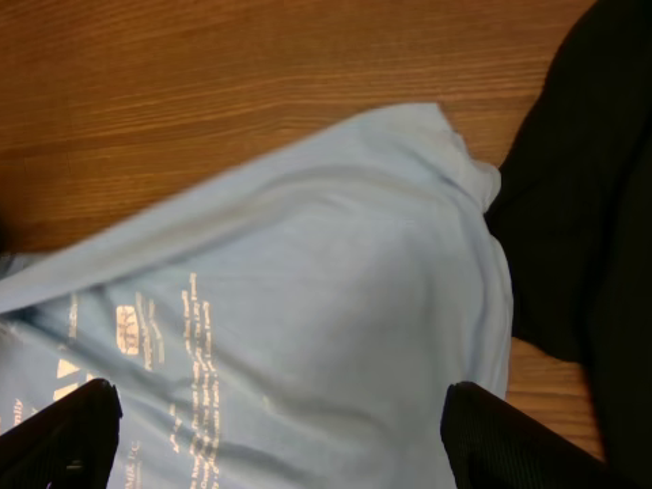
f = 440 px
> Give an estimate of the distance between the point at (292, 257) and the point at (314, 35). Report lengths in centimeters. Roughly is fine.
18 cm.
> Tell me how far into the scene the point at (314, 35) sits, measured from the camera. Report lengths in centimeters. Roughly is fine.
36 cm.
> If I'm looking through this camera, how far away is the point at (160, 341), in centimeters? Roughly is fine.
35 cm.
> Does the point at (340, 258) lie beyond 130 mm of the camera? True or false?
True.
